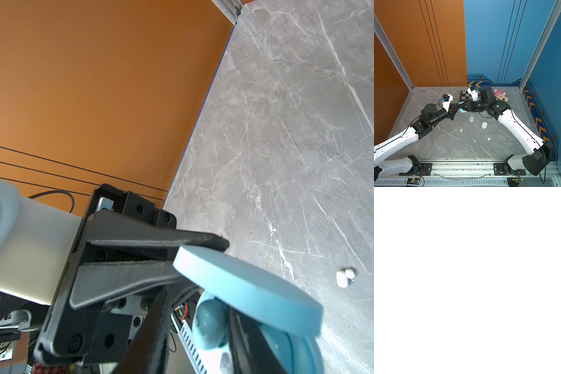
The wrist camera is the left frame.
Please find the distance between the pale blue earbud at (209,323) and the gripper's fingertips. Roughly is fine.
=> 0.01 m
